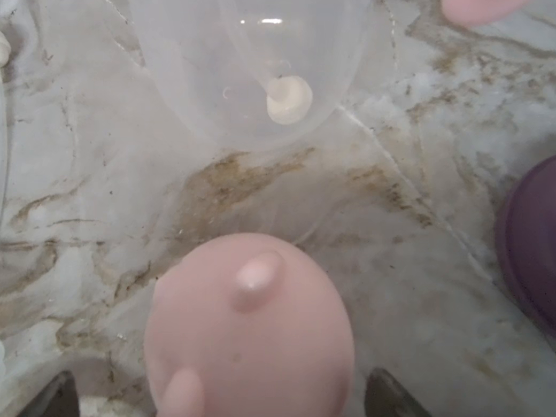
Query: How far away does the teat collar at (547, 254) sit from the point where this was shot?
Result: about 13.1 centimetres
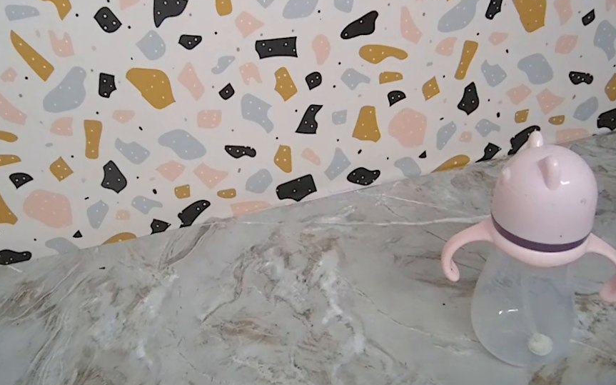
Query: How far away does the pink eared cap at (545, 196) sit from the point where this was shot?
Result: about 35.7 centimetres
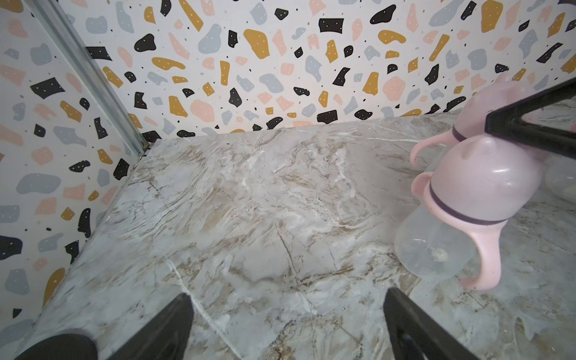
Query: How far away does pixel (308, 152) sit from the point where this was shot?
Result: about 46.4 centimetres
